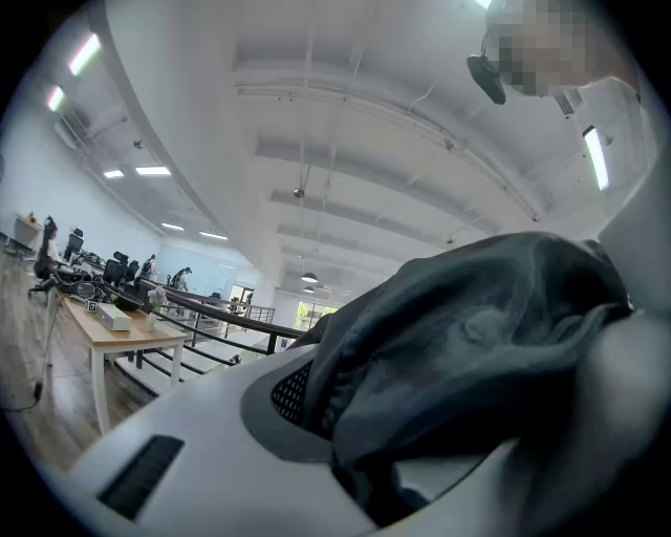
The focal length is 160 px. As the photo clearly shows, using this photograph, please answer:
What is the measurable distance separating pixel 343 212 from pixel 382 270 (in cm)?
364.3

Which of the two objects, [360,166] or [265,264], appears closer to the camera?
[360,166]

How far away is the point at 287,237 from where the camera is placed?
5.45m

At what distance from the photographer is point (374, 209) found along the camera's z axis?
3.65 m

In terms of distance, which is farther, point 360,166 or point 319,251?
point 319,251

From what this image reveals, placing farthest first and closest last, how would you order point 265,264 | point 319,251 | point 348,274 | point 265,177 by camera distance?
point 348,274
point 319,251
point 265,264
point 265,177

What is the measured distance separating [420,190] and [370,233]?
6.849 feet

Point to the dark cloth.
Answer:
(473,337)

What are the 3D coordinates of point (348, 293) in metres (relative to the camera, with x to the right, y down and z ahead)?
(0.558, 1.268, 7.478)

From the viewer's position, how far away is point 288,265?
6.98 meters

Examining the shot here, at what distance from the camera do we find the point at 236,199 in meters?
2.47

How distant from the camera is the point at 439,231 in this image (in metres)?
3.85

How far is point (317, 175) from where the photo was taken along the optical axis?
2.91 m

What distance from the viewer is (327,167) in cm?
247.4

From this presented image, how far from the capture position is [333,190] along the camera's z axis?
10.724 feet

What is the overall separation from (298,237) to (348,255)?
2003 millimetres

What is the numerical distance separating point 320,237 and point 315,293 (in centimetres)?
310.8

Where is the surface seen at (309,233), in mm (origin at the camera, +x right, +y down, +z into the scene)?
(-892, -1099, 5096)
